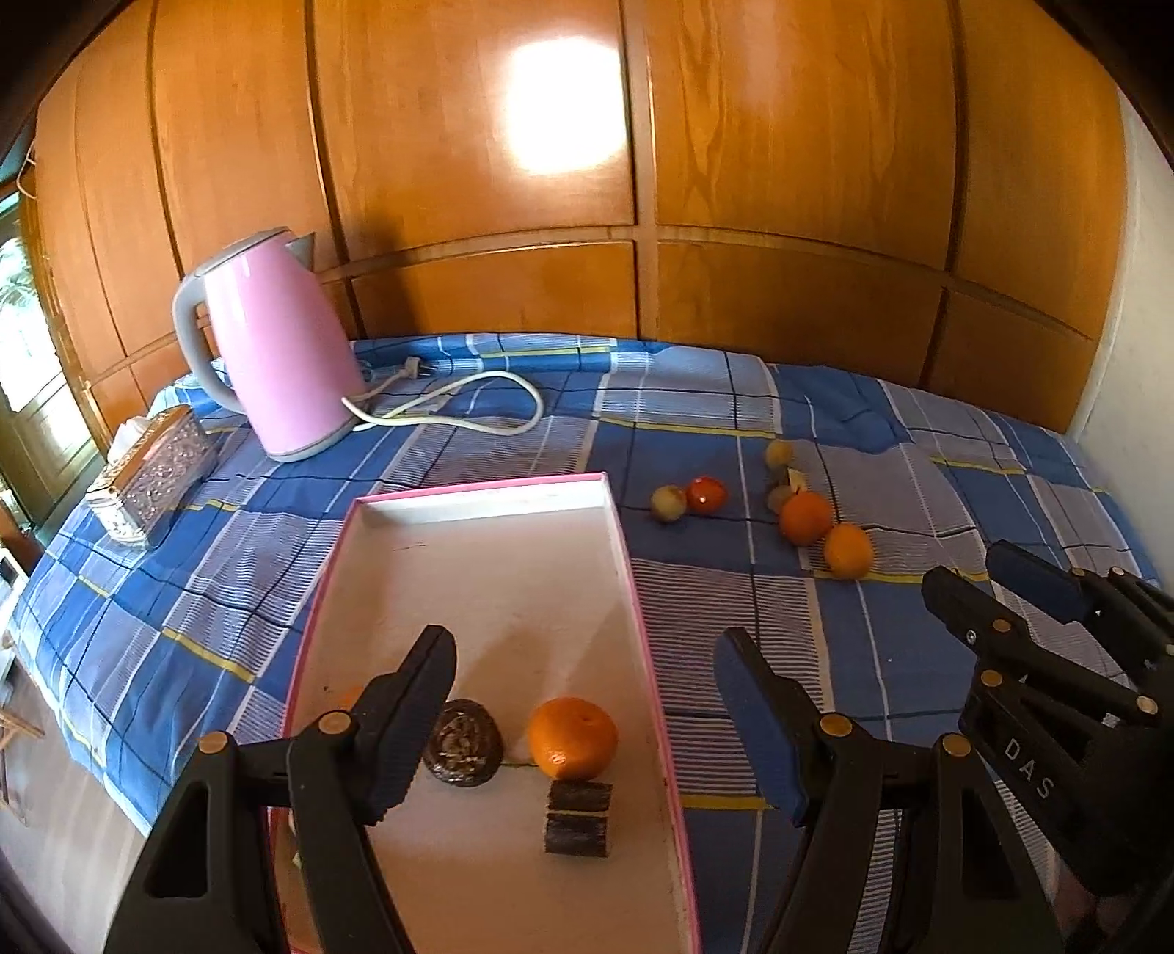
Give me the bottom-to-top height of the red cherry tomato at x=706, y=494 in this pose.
17 mm
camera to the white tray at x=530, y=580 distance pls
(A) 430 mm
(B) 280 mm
(B)
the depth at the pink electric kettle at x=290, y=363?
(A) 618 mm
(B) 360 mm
(B)
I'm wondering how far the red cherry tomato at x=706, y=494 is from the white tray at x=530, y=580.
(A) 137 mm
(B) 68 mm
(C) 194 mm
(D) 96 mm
(A)
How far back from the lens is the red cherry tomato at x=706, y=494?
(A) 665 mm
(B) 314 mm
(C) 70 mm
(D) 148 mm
(B)
